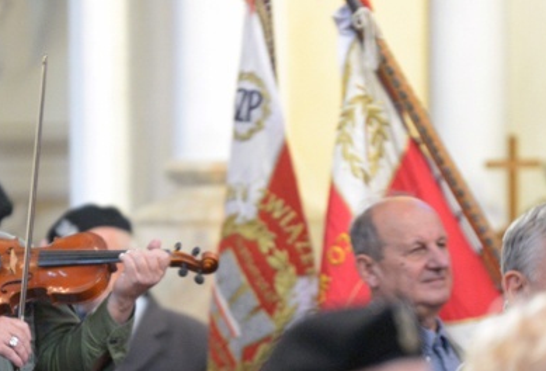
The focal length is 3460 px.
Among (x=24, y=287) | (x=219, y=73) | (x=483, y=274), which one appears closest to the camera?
(x=24, y=287)

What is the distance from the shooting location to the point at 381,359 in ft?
14.3

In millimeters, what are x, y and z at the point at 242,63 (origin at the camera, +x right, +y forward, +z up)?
(-104, 11662, 409)

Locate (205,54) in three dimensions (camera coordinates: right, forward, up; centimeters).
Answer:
(-28, 1440, 55)

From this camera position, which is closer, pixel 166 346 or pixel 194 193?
pixel 166 346

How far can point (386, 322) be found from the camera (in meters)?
4.39

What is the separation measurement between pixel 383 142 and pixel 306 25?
14.0 feet

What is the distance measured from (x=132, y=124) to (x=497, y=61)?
168 cm

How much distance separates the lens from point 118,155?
15582 mm

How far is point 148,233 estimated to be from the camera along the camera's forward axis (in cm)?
1442

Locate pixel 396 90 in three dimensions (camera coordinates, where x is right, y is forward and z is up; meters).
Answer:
(0.41, 11.39, 0.31)

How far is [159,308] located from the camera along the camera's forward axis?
39.1 ft

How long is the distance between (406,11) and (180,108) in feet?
5.40

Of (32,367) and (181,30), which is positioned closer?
(32,367)

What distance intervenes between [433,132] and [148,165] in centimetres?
485

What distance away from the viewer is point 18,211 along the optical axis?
1797cm

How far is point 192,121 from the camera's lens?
14486 mm

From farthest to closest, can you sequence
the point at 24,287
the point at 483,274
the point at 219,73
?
the point at 219,73
the point at 483,274
the point at 24,287

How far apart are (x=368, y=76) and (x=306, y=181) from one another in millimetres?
4160

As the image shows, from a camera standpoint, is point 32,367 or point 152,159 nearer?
point 32,367

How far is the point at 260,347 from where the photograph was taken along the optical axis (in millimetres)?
11244

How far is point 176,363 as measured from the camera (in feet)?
38.3

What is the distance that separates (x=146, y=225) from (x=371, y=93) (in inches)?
127
